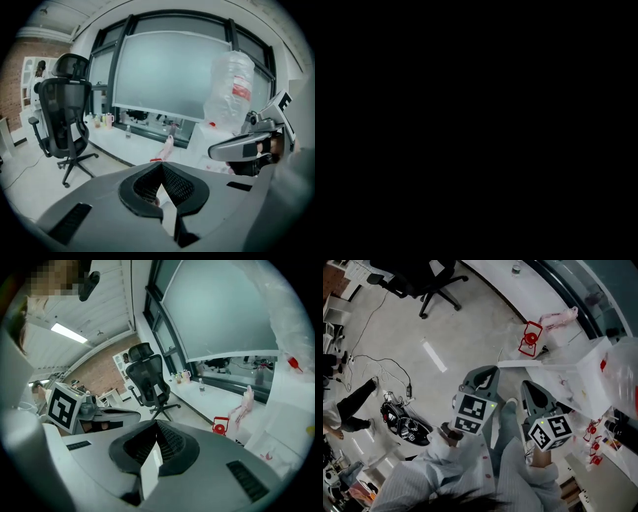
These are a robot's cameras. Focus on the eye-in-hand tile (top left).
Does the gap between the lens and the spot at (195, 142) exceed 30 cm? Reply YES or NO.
YES
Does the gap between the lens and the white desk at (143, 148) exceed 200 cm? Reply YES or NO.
NO
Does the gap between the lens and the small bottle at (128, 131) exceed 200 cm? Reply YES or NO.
NO
